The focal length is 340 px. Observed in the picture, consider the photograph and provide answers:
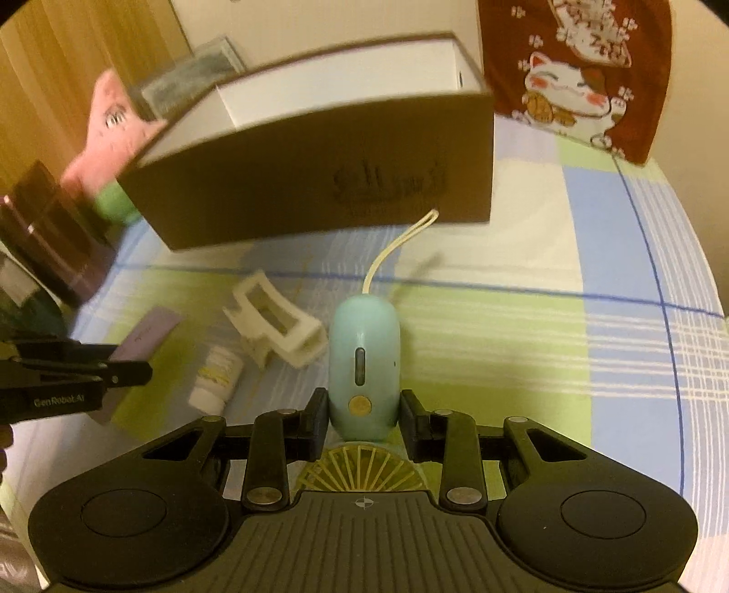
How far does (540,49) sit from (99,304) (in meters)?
0.614

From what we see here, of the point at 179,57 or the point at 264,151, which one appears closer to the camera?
the point at 264,151

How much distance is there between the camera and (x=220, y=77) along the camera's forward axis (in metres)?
0.491

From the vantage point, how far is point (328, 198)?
26.7 cm

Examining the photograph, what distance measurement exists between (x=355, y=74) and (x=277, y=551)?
1.573 feet

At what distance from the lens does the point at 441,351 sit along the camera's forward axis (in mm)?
218

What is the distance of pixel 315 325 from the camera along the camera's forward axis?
0.218m

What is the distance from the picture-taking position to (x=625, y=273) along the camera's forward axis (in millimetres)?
213

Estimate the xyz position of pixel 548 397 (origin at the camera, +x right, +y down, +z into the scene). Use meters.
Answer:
(0.114, 0.050, 0.183)

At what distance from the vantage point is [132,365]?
197 millimetres

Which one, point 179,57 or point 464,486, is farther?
point 179,57

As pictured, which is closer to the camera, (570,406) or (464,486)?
(464,486)

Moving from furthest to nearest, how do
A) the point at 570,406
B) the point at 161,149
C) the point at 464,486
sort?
the point at 161,149 > the point at 570,406 > the point at 464,486

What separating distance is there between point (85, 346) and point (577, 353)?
0.355 meters

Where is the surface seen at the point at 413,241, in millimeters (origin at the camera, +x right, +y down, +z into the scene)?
(41, -61, 276)

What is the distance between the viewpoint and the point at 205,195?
270 mm

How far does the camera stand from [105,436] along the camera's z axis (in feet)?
0.756

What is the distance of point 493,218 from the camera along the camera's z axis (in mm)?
272

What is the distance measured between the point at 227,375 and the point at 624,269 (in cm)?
31.5

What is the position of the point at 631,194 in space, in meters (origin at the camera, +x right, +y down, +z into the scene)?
(0.277, -0.125, 0.255)

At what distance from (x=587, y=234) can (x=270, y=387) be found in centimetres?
28.4

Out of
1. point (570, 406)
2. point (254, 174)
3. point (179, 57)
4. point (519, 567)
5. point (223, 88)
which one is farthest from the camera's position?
point (179, 57)

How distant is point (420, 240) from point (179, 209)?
23.0cm
